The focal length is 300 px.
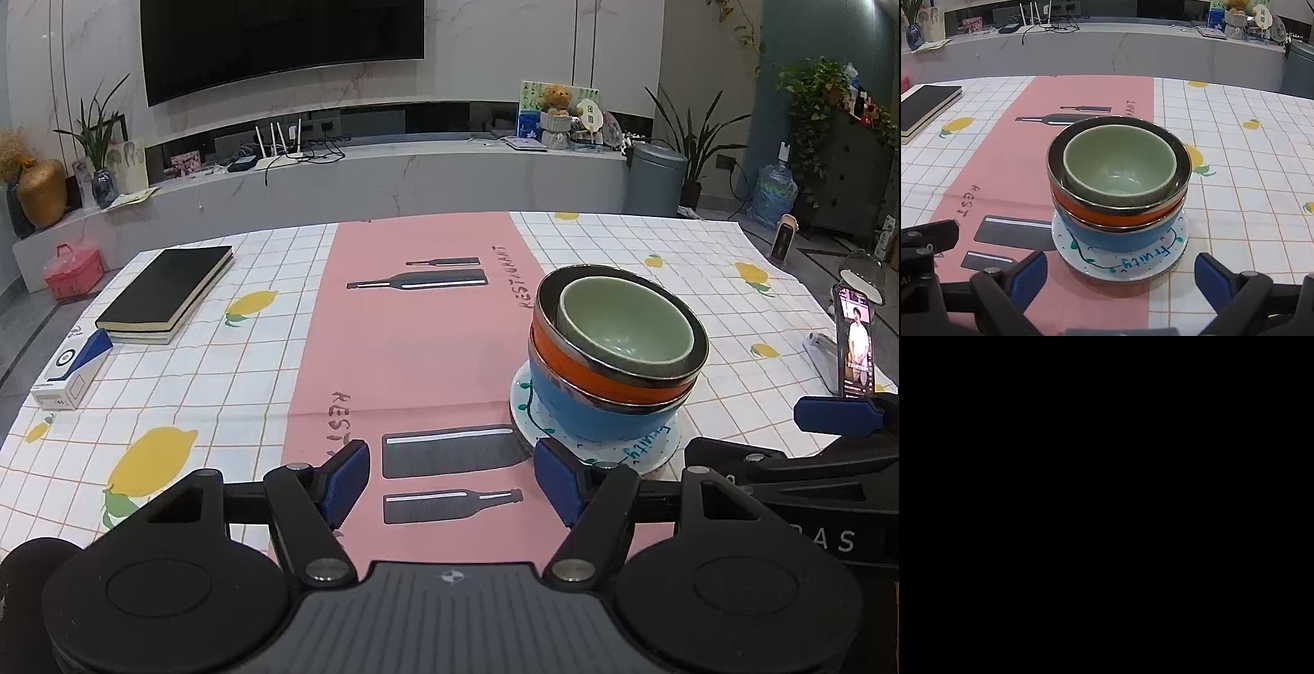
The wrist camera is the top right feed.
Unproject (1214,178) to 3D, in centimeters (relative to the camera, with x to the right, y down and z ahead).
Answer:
(14.1, 1.4, 38.3)

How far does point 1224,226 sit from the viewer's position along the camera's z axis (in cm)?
31.8

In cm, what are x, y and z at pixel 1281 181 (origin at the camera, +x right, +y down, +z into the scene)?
(24.9, 1.6, 37.9)

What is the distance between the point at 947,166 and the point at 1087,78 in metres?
0.37

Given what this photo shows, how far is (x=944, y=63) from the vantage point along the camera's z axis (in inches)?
63.99

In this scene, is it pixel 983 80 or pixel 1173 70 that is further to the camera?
pixel 1173 70

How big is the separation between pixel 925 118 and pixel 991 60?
4.148 feet

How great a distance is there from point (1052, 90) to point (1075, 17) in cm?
129.1

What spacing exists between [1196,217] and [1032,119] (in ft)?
1.08

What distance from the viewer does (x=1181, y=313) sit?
9.43 inches

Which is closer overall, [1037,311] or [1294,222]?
[1037,311]

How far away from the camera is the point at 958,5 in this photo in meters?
1.63

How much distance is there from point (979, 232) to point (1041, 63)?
58.00 inches

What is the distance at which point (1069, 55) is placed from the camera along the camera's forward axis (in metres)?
1.58

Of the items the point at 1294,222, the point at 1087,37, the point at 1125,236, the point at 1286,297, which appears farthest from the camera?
the point at 1087,37

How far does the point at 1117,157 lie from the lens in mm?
255

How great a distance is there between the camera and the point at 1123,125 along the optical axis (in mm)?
262

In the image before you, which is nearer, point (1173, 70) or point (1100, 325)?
point (1100, 325)

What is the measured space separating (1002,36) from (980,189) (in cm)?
145.7

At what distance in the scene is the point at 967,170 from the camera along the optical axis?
0.40 meters

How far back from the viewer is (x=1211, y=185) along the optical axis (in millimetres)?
373

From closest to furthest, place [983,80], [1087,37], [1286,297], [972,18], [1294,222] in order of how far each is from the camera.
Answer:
[1286,297]
[1294,222]
[983,80]
[1087,37]
[972,18]

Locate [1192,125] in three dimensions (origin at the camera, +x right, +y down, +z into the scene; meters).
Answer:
(0.143, -0.073, 0.492)
